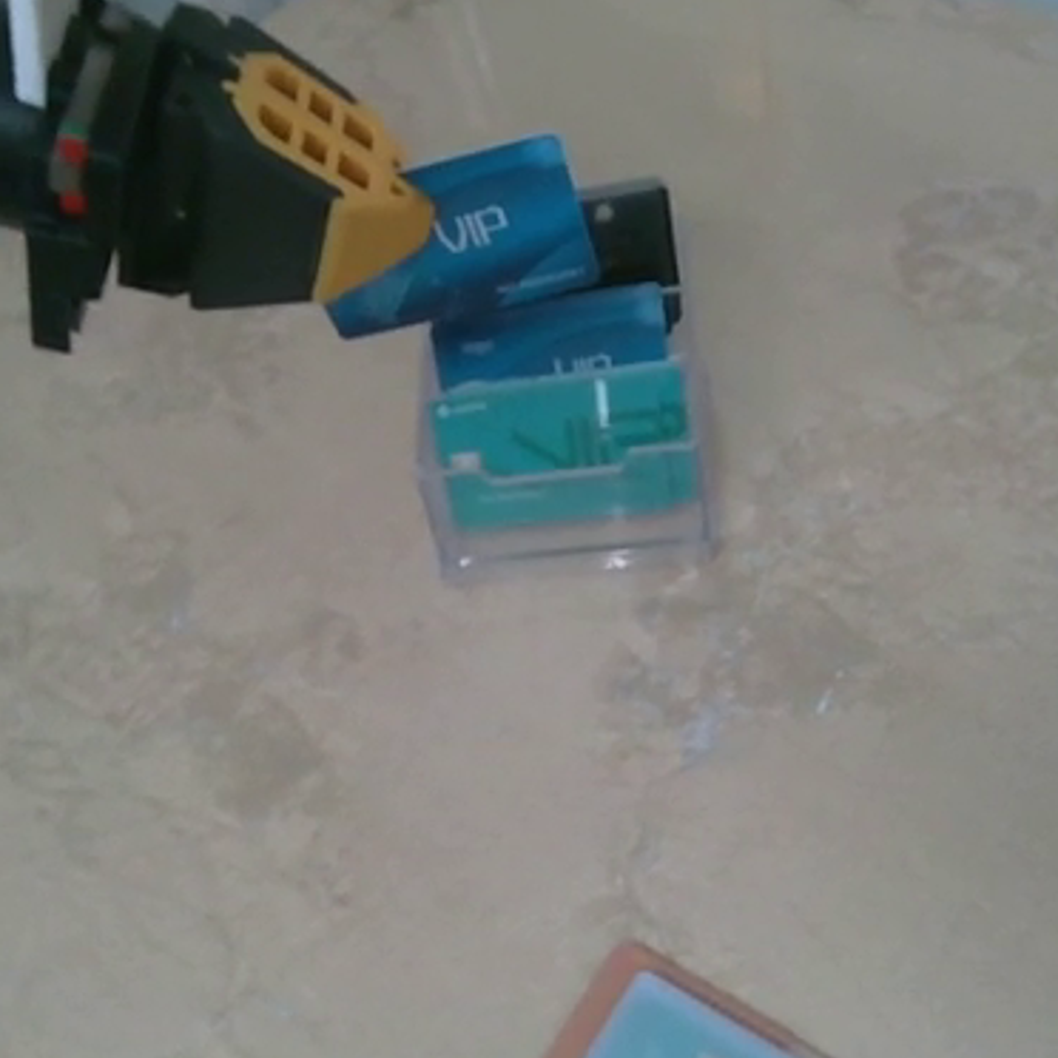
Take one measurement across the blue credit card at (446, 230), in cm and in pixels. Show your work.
Actual span ≈ 4.5 cm
Opposite edges: (430, 166), (468, 312)
Span in the image = √((468 − 430)² + (312 − 166)²) = 151 px
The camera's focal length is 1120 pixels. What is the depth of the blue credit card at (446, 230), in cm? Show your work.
Depth = focal length × actual span ÷ span in the image = 1120 × 4.5 ÷ 151 = 33.4 cm
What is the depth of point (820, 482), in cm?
42.4
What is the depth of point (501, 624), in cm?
42.5
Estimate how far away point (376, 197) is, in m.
0.30
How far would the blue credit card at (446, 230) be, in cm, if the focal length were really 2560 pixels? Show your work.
Depth = focal length × actual span ÷ span in the image = 2560 × 4.5 ÷ 151 = 76.3 cm
